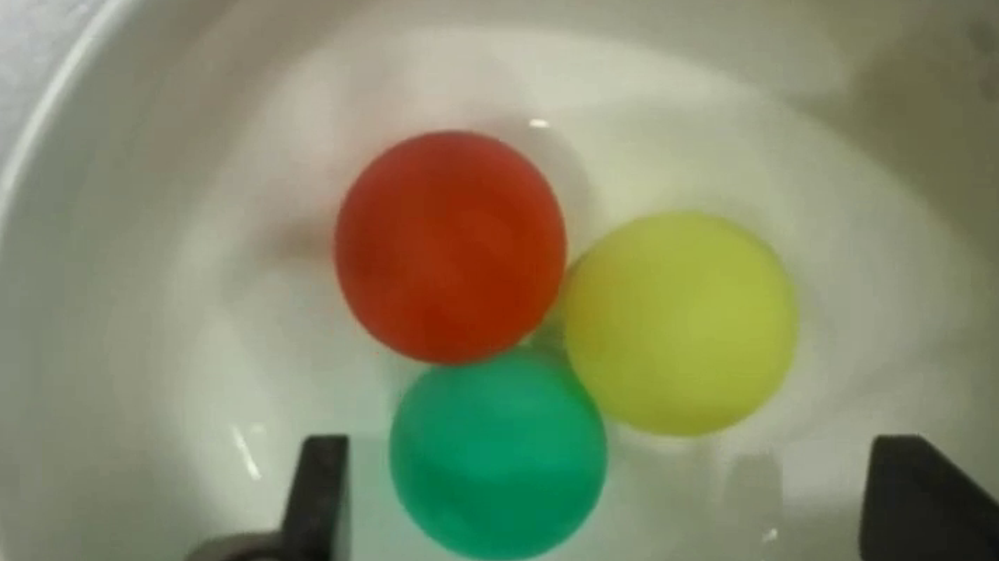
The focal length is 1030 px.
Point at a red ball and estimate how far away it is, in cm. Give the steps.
Location: (452, 246)
Edges: (333, 247), (566, 247)
Size in the image = 566 - 333 = 233 px
Real size ≈ 4.2 cm
Distance from the camera = focal length · real size / size in the image = 1030 · 4.2 / 233 = 18.6 cm
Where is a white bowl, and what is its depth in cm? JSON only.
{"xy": [66, 300], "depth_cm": 15.3}
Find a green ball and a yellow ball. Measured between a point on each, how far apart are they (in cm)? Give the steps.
Green ball: at (497, 452), depth ≈ 18.9 cm
Yellow ball: at (682, 323), depth ≈ 18.1 cm
Difference in the image plane ≈ 4.0 cm
Depth difference = 18.9 - 18.1 = 0.8 cm
Total distance = √(difference in the image plane² + depth difference²) = √(4.0² + 0.8²) = 4.1 cm
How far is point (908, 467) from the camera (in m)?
0.147
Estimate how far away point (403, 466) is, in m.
0.198
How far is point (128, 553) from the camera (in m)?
0.177
